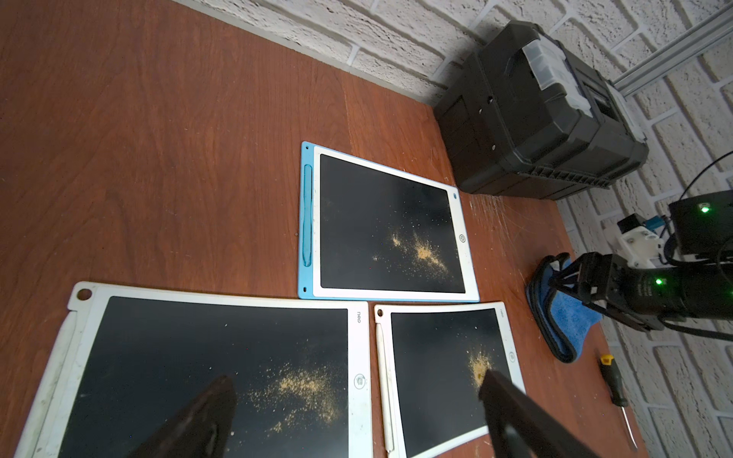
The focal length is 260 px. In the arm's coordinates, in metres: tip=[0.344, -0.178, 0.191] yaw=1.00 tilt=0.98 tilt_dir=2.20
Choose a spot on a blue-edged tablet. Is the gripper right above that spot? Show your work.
Blue-edged tablet: at (389, 226)
Spot straight below the gripper: (269, 367)
Error right in the picture ≈ 0.136 m
Error up in the picture ≈ 0.162 m
Picture right, in the arm's axes = (cos(yaw), sin(yaw)) = (cos(1.00), sin(1.00)) = (0.540, 0.841)
Picture up, in the arm's axes = (-sin(yaw), cos(yaw)) = (-0.841, 0.540)
Move = error right · picture right + error up · picture up = 0.136 · (0.540, 0.841) + 0.162 · (-0.841, 0.540) = (-0.063, 0.202) m
Goal = tip + move = (0.344, -0.178) + (-0.063, 0.202) = (0.281, 0.024) m
Distance to move = √((-0.063)² + 0.202²) = 0.212 m
Lined up (within 0.02 m)? 0.212 ≥ 0.02, so no
